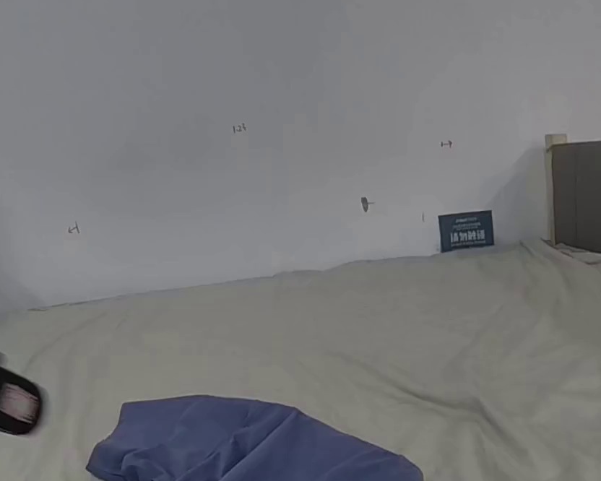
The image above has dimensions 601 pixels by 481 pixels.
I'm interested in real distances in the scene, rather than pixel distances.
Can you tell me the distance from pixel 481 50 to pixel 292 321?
102.7cm

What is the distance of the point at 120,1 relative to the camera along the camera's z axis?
1166mm

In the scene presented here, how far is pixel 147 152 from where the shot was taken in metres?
1.24

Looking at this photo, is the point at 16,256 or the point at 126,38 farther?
the point at 16,256

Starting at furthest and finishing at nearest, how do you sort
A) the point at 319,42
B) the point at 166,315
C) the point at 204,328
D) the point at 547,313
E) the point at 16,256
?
1. the point at 16,256
2. the point at 319,42
3. the point at 166,315
4. the point at 204,328
5. the point at 547,313

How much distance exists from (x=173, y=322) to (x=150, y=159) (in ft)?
2.00

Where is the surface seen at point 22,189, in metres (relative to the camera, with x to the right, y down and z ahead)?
(-1.009, -0.225, 1.287)

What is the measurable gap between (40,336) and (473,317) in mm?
1008

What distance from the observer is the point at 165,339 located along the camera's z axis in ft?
2.53

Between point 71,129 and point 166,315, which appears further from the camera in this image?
point 71,129

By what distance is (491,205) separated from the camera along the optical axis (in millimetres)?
1204

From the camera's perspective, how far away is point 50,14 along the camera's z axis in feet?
3.85

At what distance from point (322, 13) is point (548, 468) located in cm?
125.7

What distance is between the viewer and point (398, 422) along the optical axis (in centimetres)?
40.5

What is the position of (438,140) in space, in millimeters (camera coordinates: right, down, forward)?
(415, -313, 1192)

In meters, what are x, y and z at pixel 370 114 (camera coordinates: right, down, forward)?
(0.208, -0.381, 1.194)

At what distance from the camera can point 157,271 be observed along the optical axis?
129.6 cm

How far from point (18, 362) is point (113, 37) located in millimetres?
1045

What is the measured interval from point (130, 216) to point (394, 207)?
2.755ft

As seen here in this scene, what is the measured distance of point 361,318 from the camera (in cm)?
72.7

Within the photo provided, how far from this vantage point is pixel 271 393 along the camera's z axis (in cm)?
51.0

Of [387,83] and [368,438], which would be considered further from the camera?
[387,83]

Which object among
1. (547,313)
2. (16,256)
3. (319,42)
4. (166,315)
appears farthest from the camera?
(16,256)
